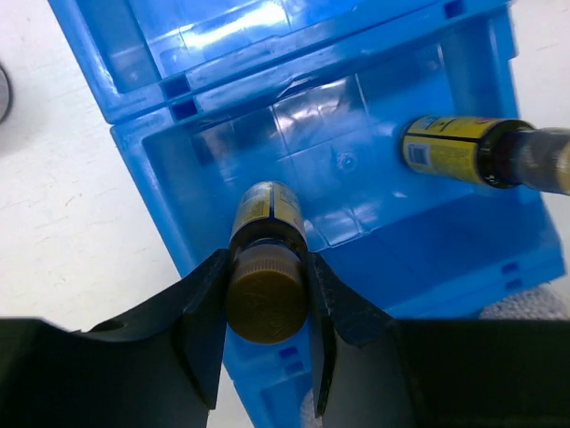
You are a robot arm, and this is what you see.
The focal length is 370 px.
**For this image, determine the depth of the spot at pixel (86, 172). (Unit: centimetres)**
~28.1cm

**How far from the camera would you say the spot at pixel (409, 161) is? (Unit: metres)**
~0.279m

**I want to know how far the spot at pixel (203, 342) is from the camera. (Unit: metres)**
~0.099m

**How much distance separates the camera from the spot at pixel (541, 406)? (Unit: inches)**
~1.1in

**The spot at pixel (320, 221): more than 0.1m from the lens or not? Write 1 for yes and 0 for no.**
1

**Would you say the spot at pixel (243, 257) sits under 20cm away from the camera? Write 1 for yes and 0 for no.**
1

